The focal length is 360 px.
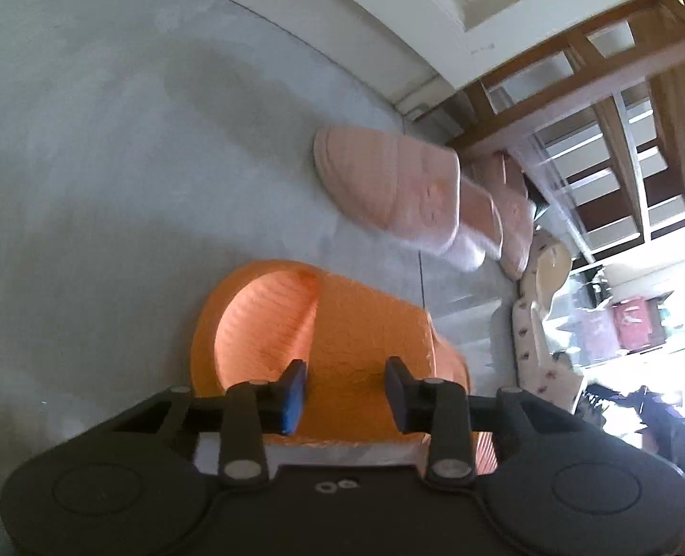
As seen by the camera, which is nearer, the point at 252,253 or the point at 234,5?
the point at 252,253

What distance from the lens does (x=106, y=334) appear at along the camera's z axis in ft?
0.479

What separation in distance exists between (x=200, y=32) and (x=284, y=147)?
144mm

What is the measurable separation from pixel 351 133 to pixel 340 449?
0.253 metres

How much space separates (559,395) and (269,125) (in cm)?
46.4

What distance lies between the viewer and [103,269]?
0.154m

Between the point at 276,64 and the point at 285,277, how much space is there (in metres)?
0.243

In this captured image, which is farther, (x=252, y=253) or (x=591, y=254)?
(x=591, y=254)

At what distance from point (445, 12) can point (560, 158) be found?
2.801ft

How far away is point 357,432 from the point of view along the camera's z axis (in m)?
0.131

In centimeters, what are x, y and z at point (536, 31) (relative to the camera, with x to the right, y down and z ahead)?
(22.0, -28.5, 28.6)

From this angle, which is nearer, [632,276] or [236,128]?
[236,128]

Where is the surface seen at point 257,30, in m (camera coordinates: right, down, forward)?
(-0.090, -0.259, 0.297)

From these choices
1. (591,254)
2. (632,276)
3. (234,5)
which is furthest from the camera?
(632,276)

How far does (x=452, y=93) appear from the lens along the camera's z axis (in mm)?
412

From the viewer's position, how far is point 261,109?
0.874ft

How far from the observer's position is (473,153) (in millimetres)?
478

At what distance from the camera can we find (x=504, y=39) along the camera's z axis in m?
0.308

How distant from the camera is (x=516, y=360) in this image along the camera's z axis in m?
0.445

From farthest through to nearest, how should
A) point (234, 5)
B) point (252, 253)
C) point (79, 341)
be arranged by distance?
point (234, 5)
point (252, 253)
point (79, 341)

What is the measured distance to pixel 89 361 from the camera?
136mm

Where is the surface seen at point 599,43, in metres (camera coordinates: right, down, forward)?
(0.364, -0.338, 0.319)
